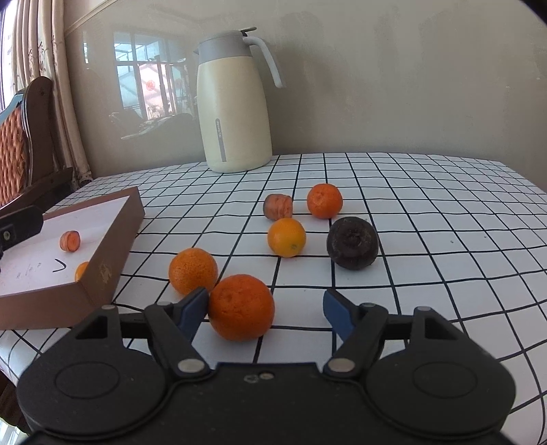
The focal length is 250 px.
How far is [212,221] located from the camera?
0.305 meters

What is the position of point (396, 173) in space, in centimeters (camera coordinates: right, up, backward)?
(21.8, 10.0, -38.4)

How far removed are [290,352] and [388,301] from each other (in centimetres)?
8.1

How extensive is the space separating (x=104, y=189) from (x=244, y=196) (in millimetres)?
397

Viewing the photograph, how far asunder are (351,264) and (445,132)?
1.645ft

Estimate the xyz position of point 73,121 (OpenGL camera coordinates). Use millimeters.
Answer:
(-611, 349, -573)

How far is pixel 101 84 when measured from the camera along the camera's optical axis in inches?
20.95

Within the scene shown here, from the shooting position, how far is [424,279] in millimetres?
176

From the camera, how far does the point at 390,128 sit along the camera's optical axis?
1.581 ft

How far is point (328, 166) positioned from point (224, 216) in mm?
223

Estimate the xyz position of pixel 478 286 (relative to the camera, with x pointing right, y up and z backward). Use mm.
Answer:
(175, -45, -153)

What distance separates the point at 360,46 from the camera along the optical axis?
15.94 inches

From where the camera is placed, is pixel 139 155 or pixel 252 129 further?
pixel 139 155

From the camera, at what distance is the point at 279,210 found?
0.271 metres

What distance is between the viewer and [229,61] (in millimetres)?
365

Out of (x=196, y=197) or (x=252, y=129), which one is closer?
(x=196, y=197)

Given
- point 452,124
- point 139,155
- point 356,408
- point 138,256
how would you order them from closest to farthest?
point 356,408 < point 138,256 < point 452,124 < point 139,155

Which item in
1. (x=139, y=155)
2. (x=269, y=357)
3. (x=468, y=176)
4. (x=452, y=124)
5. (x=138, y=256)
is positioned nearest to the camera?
(x=269, y=357)

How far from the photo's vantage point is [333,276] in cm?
19.9

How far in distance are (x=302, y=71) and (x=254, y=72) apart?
13.0cm

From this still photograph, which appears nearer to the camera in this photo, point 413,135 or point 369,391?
point 369,391

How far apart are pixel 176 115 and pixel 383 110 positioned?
0.487m

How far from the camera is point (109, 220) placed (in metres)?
0.331
